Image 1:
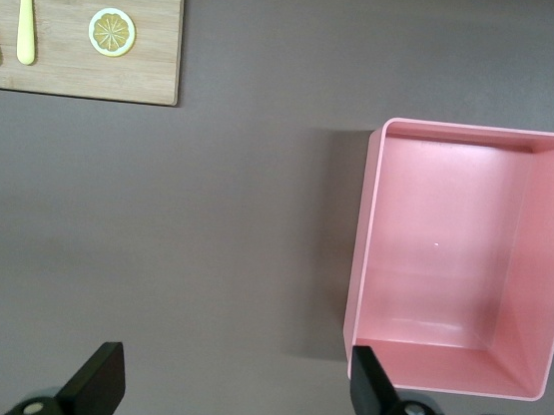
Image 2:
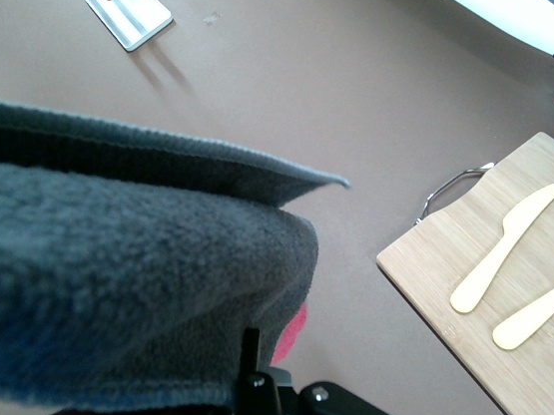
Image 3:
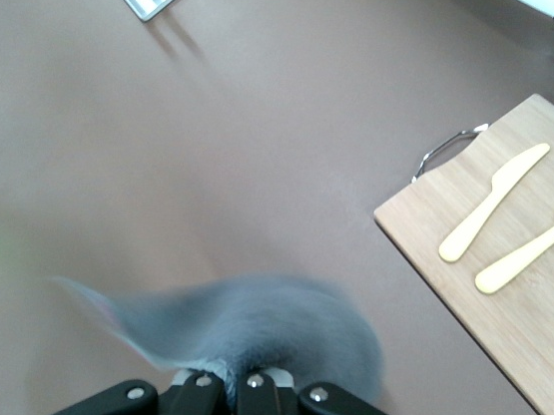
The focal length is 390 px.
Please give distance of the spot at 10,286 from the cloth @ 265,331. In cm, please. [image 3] 61.5cm
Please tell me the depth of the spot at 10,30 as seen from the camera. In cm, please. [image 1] 48.8cm
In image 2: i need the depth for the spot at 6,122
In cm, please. 7.0cm
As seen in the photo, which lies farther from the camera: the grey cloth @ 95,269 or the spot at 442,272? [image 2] The spot at 442,272
